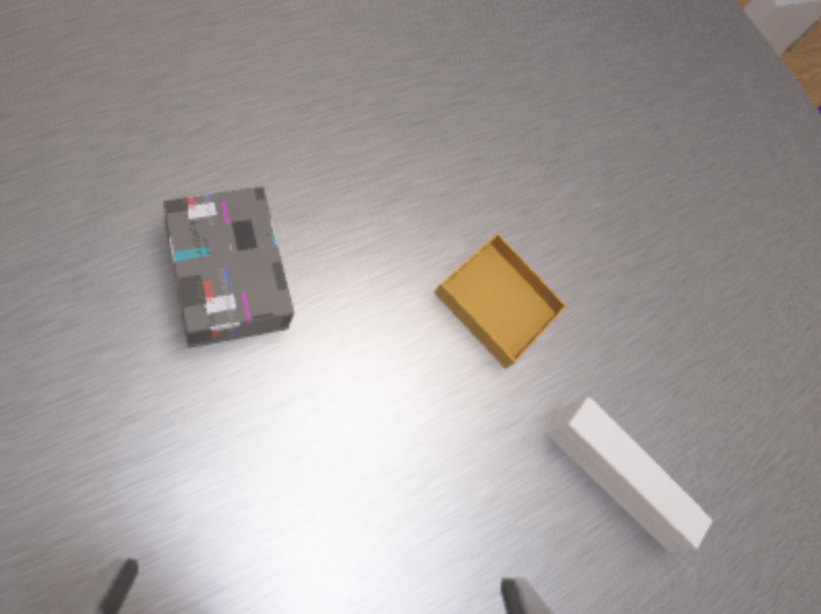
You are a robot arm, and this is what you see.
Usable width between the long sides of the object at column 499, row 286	6.1 cm
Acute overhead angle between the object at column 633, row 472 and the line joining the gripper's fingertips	40°
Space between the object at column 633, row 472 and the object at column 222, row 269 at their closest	18.9 cm
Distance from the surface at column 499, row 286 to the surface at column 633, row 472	16.3 cm
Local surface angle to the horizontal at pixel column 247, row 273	0°
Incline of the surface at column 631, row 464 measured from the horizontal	1°
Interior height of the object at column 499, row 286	1.4 cm
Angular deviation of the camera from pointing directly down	27°
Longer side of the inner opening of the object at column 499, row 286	7.1 cm
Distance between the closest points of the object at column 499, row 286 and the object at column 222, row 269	10.6 cm
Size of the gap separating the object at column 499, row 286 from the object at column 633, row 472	5.0 cm
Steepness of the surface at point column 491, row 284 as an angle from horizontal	0°
